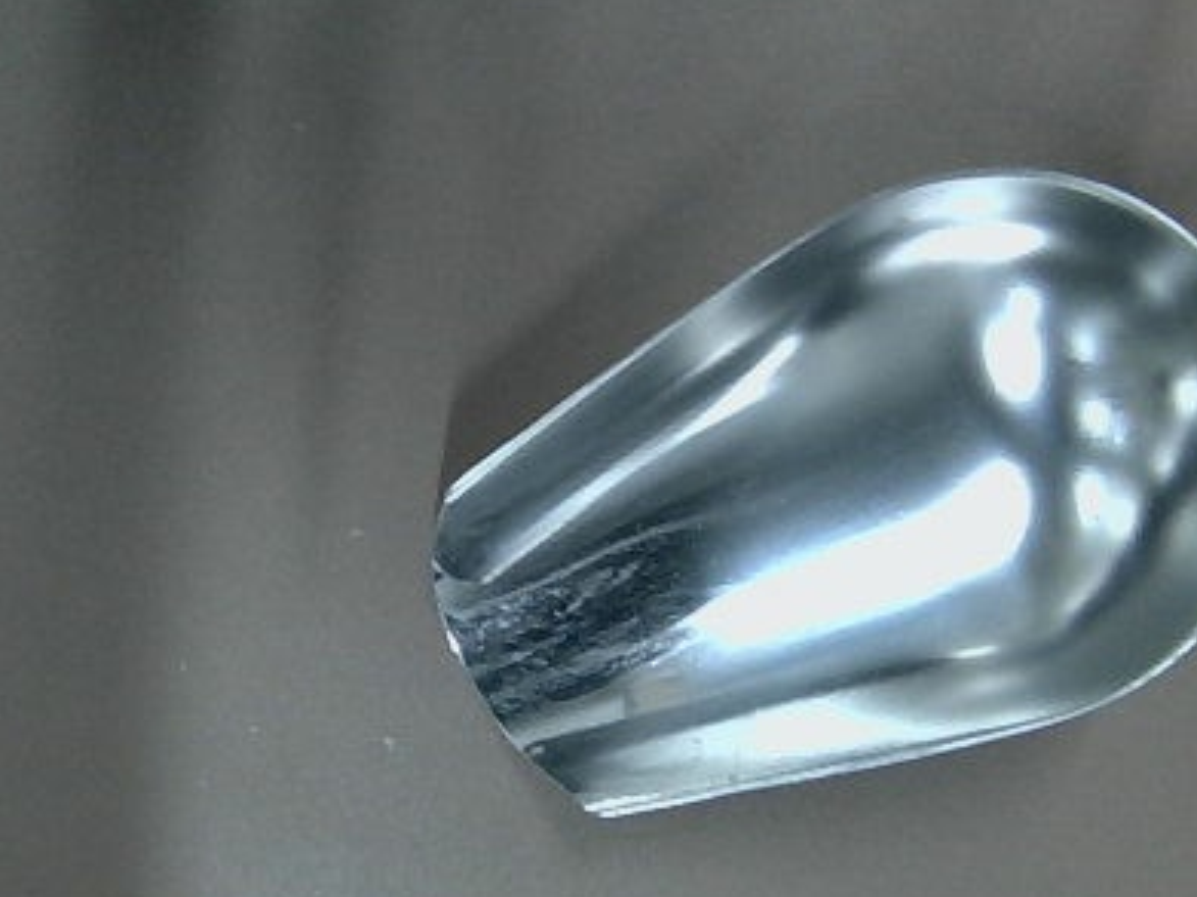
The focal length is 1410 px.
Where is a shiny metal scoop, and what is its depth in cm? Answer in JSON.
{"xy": [861, 479], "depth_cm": 25.5}
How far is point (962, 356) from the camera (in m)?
0.25
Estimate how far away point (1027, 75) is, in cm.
26.6
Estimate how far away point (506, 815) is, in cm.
28.4
